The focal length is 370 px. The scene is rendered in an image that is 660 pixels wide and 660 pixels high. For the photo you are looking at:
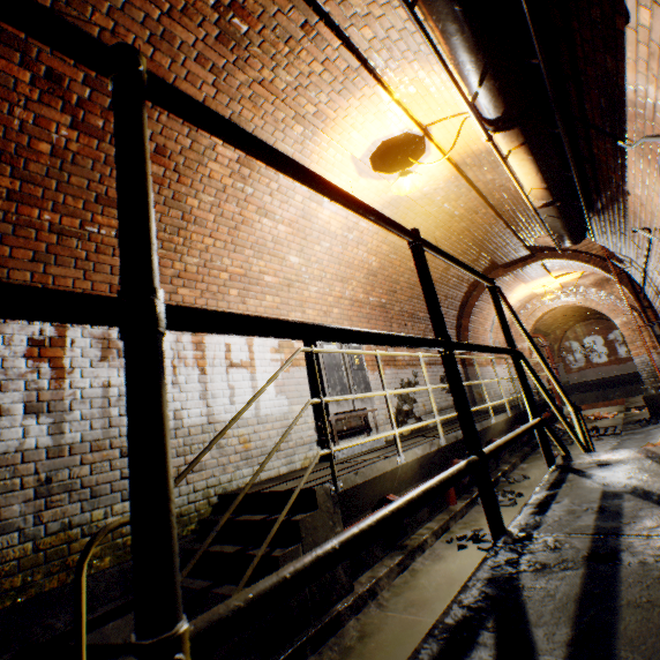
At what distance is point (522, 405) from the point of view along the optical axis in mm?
9499

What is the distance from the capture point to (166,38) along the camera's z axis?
3.01 metres

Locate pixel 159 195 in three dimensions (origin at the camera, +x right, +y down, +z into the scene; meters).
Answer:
(-1.80, -1.43, 3.83)

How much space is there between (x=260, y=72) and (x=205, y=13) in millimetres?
660

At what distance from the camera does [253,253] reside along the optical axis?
495 cm

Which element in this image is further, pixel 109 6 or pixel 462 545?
pixel 462 545

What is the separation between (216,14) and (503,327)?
3.28m

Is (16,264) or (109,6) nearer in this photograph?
(109,6)

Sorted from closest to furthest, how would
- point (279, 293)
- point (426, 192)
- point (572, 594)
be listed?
point (572, 594), point (279, 293), point (426, 192)

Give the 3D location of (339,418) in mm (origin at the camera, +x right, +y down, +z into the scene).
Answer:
(149, 1354, 5788)

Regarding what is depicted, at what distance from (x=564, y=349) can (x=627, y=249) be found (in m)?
24.0

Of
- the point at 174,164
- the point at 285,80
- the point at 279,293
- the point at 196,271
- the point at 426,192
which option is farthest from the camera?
the point at 426,192

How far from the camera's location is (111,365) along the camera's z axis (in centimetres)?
350

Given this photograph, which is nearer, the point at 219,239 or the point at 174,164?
the point at 174,164

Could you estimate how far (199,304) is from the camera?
4.38 metres

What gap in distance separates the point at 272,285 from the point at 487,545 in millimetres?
3979

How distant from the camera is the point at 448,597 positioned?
3.04 meters

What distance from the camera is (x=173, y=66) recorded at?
319 cm

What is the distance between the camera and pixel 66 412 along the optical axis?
313 cm

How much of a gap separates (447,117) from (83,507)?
5549 millimetres

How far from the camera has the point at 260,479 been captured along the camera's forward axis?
4.46 m

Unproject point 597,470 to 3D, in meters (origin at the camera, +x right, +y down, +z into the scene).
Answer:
(1.40, 0.73, 1.99)

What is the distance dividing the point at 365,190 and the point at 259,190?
5.96 ft
